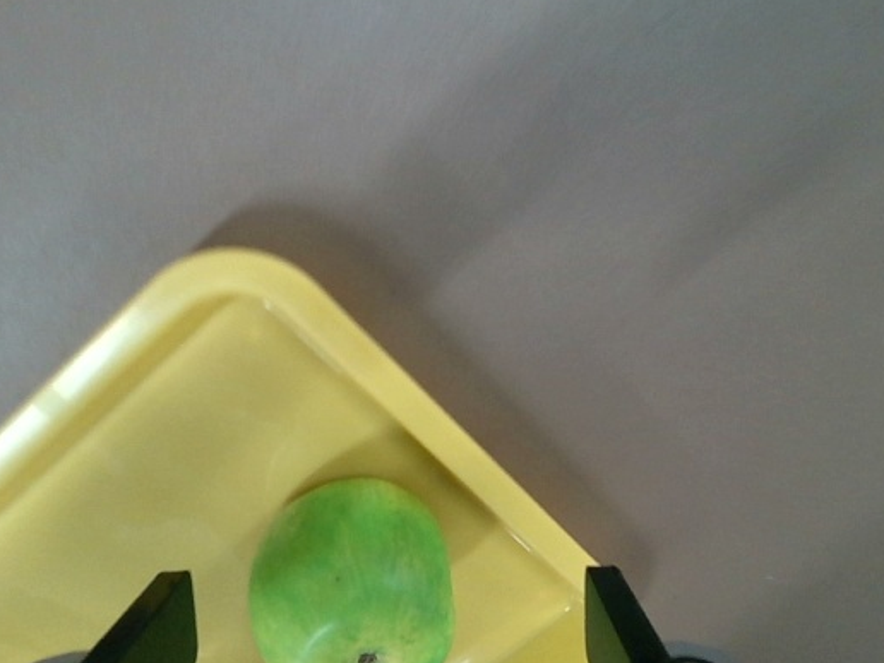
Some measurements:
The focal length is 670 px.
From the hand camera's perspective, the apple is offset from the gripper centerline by twenty-seven millimetres down.
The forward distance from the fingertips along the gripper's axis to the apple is fifty-four millimetres.
